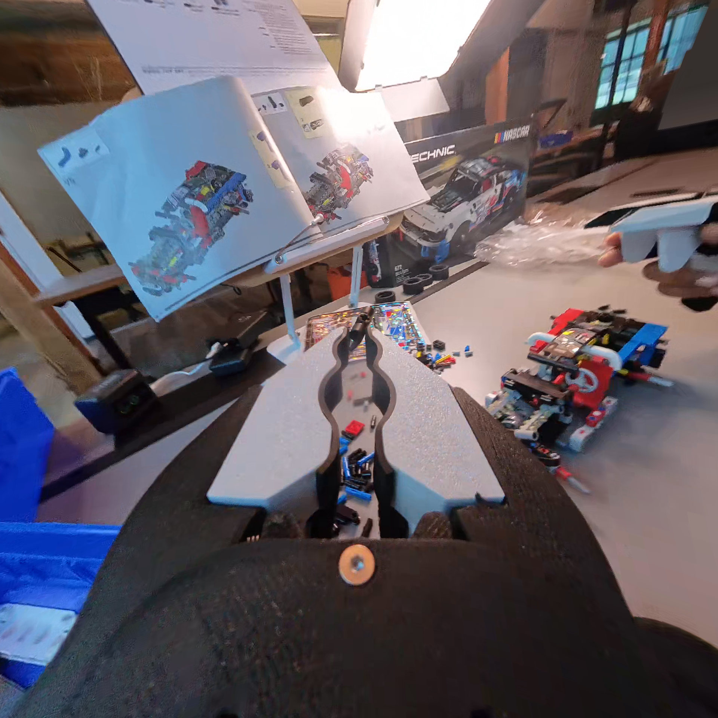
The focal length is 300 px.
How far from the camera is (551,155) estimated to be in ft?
9.860

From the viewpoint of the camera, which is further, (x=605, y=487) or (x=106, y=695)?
(x=605, y=487)

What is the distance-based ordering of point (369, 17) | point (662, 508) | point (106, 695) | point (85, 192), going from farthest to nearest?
point (369, 17)
point (85, 192)
point (662, 508)
point (106, 695)

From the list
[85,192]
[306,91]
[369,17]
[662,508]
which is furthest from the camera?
[369,17]

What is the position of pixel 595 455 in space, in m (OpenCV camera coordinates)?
(0.196, 0.080, 0.251)

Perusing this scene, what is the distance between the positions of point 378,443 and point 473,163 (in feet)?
2.409

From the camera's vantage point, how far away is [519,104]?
419.2 centimetres

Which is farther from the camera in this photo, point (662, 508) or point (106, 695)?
point (662, 508)

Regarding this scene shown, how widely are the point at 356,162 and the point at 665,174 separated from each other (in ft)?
3.767

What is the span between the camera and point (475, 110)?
0.660 metres

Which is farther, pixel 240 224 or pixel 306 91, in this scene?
pixel 306 91

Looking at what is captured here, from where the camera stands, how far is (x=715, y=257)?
273mm

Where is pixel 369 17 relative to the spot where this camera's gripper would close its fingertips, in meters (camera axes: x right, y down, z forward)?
(0.016, -0.500, 0.301)

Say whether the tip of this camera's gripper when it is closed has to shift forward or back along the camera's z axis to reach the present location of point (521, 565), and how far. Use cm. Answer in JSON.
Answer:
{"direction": "back", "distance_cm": 9.9}

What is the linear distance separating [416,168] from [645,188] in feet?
2.468

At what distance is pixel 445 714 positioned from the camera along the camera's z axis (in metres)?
0.037

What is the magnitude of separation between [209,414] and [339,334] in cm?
35.7

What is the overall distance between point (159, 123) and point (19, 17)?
13.460 ft

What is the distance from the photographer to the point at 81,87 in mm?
3030

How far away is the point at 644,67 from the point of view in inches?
152.28

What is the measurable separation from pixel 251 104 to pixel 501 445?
45.3cm

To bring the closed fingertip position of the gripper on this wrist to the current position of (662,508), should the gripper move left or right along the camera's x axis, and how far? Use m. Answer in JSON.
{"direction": "right", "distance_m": 0.210}

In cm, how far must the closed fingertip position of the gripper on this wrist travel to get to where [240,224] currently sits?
27.5

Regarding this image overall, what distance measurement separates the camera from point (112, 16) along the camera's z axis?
325 millimetres

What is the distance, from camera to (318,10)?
10.250 feet

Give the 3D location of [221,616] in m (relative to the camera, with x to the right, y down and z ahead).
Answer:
(-0.020, 0.038, 0.044)

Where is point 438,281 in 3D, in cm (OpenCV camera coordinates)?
(17.4, -17.0, 65.9)
